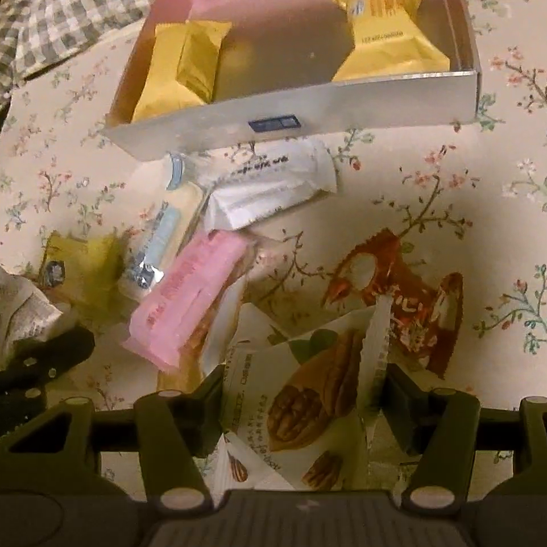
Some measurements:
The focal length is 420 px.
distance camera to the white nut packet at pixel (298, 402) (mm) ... 111
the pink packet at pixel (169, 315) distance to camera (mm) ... 218
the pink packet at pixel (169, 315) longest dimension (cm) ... 8.3
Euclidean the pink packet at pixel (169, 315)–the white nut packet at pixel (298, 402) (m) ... 0.129
